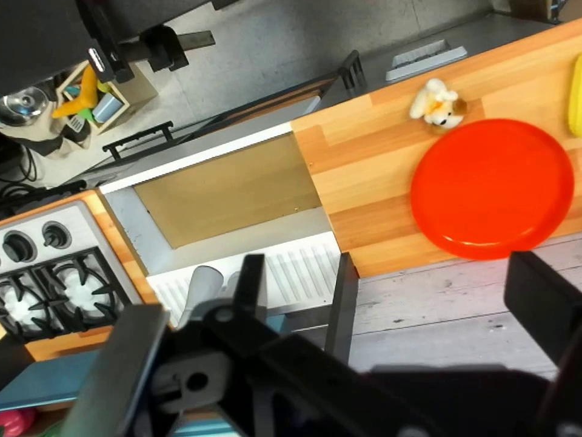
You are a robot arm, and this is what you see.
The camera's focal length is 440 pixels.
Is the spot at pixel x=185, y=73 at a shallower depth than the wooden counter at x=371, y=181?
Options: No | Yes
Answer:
No
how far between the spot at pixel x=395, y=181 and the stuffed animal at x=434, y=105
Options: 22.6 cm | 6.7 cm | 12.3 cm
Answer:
12.3 cm
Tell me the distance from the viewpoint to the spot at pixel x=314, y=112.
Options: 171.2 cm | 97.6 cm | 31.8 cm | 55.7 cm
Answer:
55.7 cm
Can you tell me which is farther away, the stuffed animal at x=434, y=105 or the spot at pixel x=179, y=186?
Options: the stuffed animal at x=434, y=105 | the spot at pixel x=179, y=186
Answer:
the spot at pixel x=179, y=186
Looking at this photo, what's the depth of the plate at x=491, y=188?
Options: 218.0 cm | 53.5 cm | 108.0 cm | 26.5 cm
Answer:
53.5 cm
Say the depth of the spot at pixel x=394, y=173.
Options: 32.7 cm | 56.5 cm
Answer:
56.5 cm
